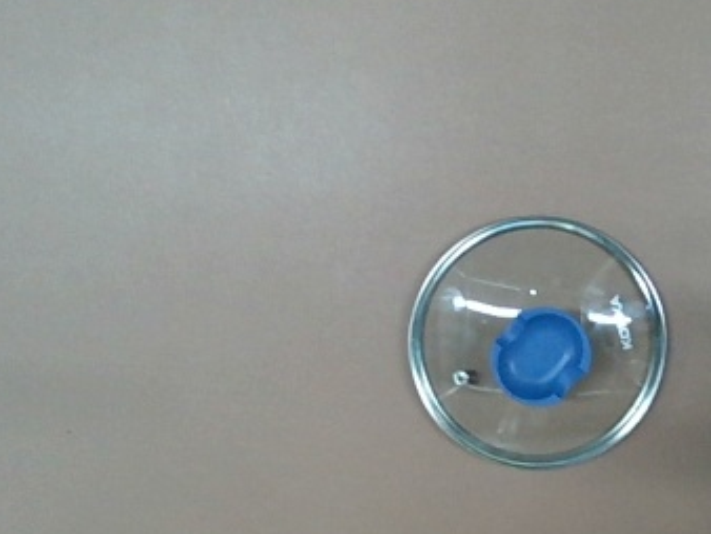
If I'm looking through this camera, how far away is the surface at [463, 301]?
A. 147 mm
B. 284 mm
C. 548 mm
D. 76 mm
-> C
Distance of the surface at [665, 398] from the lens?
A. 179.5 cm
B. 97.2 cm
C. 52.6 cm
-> C
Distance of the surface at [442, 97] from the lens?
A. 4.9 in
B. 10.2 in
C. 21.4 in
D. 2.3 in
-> C
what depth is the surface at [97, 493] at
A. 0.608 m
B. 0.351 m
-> A
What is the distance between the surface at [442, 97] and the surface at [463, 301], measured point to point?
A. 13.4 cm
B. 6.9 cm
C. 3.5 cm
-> A
